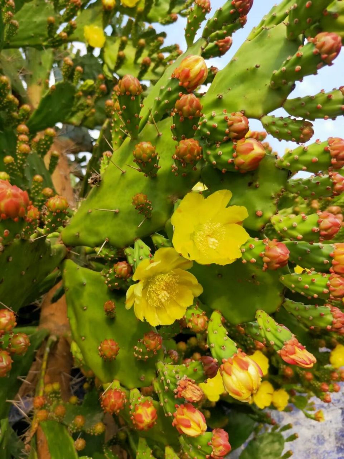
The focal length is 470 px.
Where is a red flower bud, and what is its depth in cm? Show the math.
Location: (296, 354)
Endpoints: (283, 346), (314, 364)
Apparent size = √((314 − 283)² + (364 − 346)²) = 36 px
Real size ≈ 3.1 cm
Distance = focal length × real size / apparent size = 470 × 3.1 / 36 = 40.5 cm
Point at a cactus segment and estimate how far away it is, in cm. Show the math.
Location: (104, 328)
Endpoints: (66, 262), (139, 387)
Apparent size = √((139 − 66)² + (387 − 262)²) = 145 px
Real size ≈ 16.6 cm
Distance = focal length × real size / apparent size = 470 × 16.6 / 145 = 53.8 cm
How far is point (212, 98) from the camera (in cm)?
46.6
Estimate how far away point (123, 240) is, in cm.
51.3
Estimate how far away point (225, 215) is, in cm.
44.2
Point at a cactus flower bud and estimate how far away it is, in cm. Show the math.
Location: (241, 376)
Endpoints: (235, 353), (247, 401)
Apparent size = √((247 − 235)² + (401 − 353)²) = 49 px
Real size ≈ 4.2 cm
Distance = focal length × real size / apparent size = 470 × 4.2 / 49 = 40.3 cm
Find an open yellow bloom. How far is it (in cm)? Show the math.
Location: (163, 288)
Endpoints: (143, 320), (181, 256)
Apparent size = √((181 − 143)² + (320 − 256)²) = 74 px
Real size ≈ 7.3 cm
Distance = focal length × real size / apparent size = 470 × 7.3 / 74 = 46.4 cm
